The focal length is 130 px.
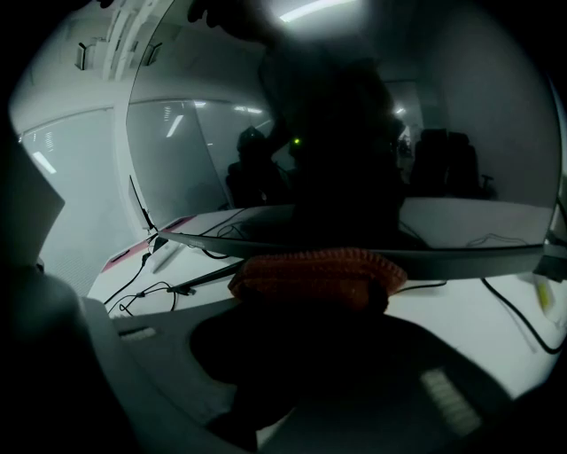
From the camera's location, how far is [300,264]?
78 millimetres

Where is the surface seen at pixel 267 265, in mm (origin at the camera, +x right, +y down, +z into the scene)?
(-10, 26, 84)

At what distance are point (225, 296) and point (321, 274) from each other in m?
0.196

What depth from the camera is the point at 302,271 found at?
77mm

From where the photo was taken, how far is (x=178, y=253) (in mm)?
423

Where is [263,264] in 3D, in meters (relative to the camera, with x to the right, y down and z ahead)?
(-0.014, 0.026, 0.086)

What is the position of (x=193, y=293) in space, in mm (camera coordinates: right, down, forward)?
(-177, 132, 216)

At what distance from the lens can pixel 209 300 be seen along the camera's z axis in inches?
7.69

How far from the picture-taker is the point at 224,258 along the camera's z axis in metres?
0.327

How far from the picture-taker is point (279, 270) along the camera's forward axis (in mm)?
81

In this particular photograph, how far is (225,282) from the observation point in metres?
0.232

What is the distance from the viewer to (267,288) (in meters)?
0.082

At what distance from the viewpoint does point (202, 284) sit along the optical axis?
0.236 m
